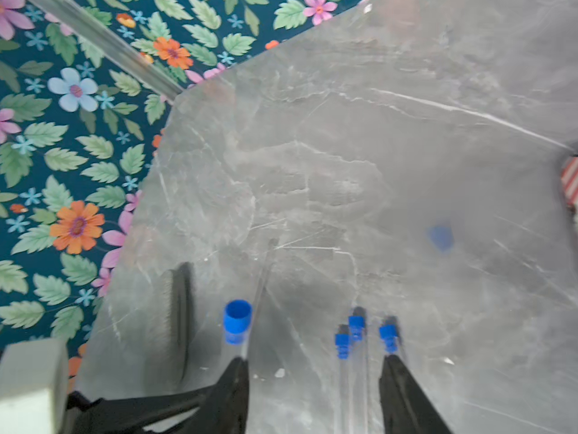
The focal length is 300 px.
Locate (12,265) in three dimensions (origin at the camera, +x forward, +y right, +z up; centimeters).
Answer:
(60.9, -52.4, -8.5)

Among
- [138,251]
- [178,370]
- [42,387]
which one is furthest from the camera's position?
[138,251]

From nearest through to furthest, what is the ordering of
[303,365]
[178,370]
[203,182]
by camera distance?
1. [303,365]
2. [178,370]
3. [203,182]

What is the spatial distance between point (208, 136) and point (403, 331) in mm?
507

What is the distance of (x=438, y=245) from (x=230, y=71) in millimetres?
567

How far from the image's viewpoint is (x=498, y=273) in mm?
245

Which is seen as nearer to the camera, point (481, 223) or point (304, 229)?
point (481, 223)

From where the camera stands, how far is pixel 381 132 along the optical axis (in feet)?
1.191

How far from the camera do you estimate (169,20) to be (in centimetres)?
62.5

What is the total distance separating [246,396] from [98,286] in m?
0.745

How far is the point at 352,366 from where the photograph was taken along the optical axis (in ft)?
0.970

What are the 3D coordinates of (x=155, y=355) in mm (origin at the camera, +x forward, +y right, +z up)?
(428, -179, -173)

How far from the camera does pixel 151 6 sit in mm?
600

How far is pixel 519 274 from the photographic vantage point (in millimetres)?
236

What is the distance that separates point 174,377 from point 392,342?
0.294m

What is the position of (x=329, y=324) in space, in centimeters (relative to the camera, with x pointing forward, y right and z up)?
(32.6, 4.4, -10.5)

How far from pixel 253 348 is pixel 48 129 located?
62.2 centimetres

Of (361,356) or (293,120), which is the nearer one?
(361,356)

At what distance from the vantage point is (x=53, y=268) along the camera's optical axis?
2.148ft

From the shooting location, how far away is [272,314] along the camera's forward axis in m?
0.374

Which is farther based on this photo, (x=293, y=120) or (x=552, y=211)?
(x=293, y=120)

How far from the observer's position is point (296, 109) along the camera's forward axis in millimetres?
479

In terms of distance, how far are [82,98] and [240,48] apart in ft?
1.225
